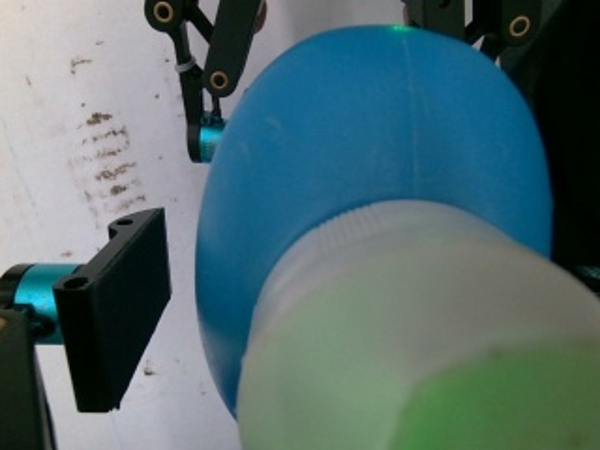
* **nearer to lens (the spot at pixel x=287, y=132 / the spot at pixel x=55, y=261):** the spot at pixel x=287, y=132
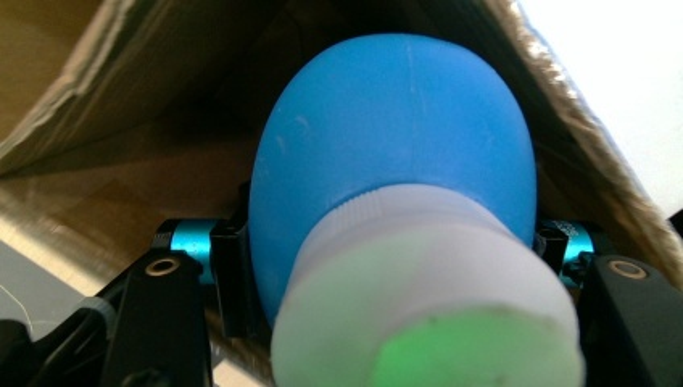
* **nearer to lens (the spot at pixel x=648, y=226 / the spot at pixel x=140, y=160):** the spot at pixel x=648, y=226
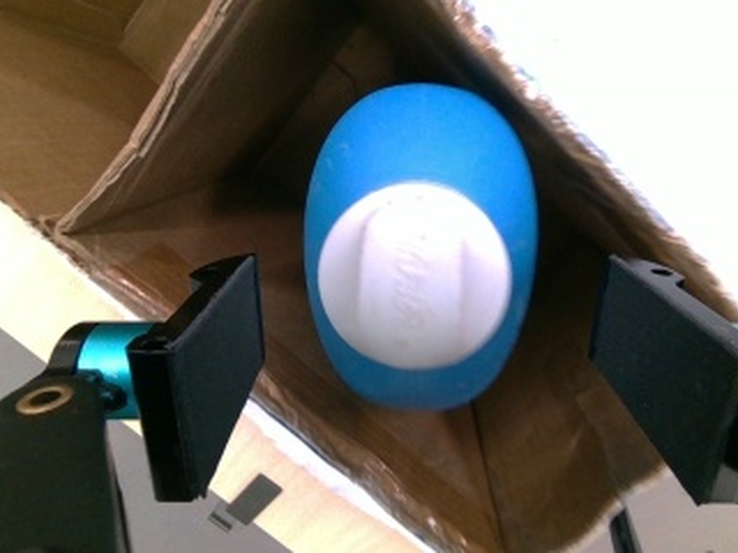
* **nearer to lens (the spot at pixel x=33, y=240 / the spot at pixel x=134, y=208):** the spot at pixel x=134, y=208
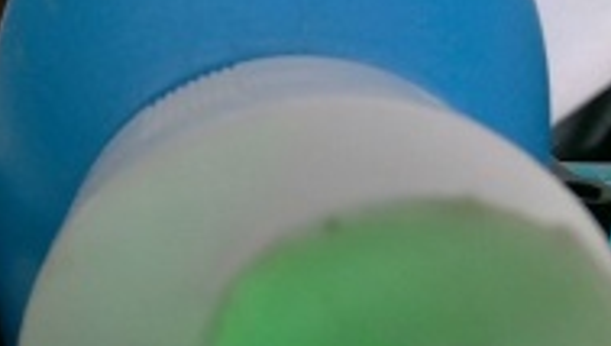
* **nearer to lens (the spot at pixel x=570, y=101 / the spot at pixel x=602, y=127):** the spot at pixel x=570, y=101
